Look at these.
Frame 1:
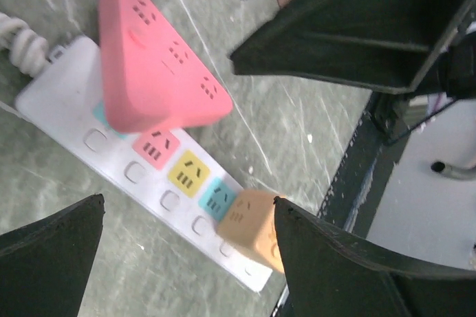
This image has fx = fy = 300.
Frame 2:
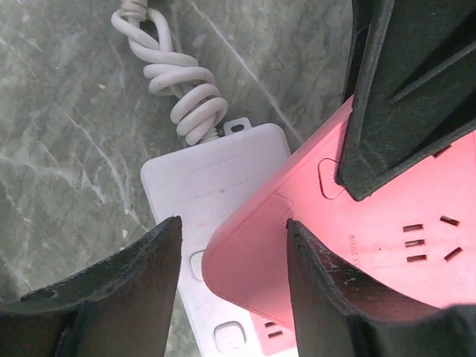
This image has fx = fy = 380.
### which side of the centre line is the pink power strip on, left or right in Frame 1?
left

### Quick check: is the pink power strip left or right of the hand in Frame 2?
right

